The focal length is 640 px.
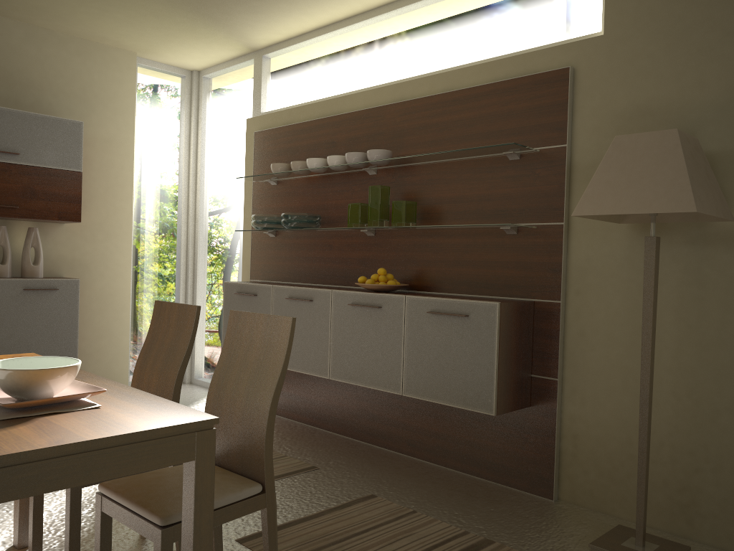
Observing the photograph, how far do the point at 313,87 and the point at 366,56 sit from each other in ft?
1.93

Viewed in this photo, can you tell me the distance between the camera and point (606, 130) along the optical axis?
3178 mm

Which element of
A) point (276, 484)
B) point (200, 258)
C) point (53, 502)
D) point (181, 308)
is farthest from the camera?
point (200, 258)

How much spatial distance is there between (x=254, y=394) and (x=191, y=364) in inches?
166

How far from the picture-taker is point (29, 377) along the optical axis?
5.46 feet

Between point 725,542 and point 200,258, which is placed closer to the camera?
point 725,542

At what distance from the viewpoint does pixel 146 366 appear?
267cm

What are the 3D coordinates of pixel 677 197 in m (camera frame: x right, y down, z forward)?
(1.18, -0.30, 2.43)

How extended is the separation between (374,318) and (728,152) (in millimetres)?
1988

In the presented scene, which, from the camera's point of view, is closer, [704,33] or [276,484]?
[704,33]

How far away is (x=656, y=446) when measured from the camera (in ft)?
9.83

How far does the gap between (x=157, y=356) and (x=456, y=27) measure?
272 centimetres

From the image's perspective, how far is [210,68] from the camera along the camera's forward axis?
5950 mm

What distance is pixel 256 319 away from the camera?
7.48 feet

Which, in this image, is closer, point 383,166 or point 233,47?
point 383,166

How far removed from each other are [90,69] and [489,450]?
439 centimetres

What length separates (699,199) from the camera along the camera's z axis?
243 cm

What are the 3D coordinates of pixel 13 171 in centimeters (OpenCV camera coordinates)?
(-256, -76, 461)

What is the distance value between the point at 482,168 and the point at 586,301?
3.17 ft

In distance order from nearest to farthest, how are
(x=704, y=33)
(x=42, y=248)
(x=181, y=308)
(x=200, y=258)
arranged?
(x=181, y=308), (x=704, y=33), (x=42, y=248), (x=200, y=258)

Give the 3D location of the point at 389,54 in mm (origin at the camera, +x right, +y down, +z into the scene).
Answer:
(155, -1523, 4377)

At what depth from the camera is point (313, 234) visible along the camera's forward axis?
4677mm

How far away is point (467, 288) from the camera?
371 cm
